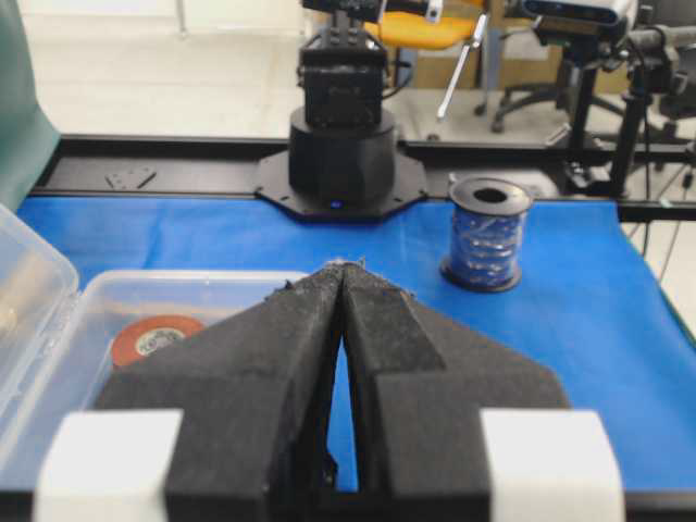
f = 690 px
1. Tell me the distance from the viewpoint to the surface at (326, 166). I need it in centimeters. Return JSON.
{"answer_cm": 69.7}
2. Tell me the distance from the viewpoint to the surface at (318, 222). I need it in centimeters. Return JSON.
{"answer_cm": 69.9}
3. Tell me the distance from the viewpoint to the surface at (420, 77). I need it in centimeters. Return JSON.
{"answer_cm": 317.1}
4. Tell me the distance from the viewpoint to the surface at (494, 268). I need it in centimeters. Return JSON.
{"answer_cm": 59.5}
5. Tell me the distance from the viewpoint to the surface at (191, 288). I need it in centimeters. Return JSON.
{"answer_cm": 50.4}
